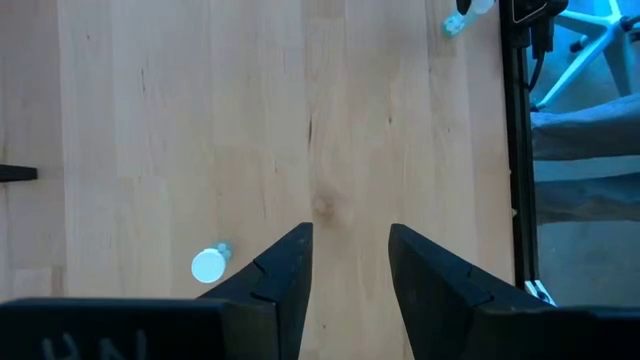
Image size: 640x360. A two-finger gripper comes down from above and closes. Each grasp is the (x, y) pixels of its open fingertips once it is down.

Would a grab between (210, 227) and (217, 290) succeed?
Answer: Yes

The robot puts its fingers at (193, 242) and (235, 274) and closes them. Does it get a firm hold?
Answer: Yes

